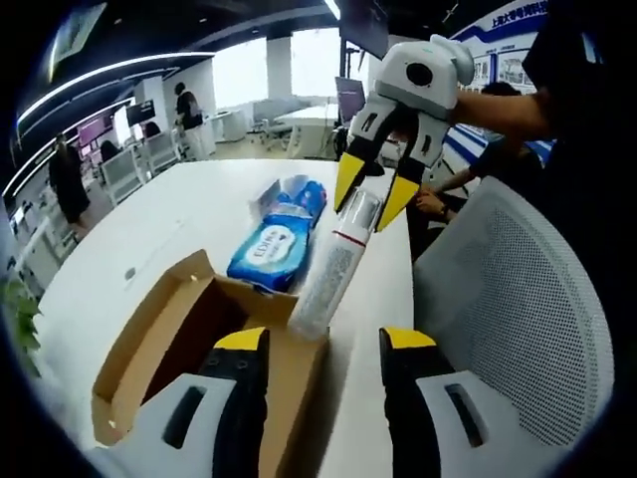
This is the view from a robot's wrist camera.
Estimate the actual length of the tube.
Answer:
about 11.6 cm
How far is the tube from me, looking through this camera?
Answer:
about 14.4 cm
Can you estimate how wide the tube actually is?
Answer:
about 2.2 cm
